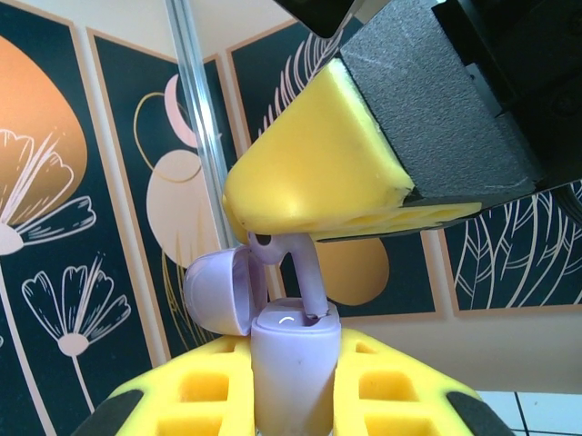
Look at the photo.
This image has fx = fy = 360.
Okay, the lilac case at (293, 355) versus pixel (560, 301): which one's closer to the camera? The lilac case at (293, 355)
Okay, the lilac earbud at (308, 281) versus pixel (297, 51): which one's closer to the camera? The lilac earbud at (308, 281)
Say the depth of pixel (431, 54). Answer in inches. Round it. Roughly 3 in
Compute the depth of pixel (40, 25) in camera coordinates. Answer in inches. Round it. Roughly 21 in
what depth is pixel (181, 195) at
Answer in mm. Roughly 735 mm
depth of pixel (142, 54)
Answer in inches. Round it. Roughly 28 in
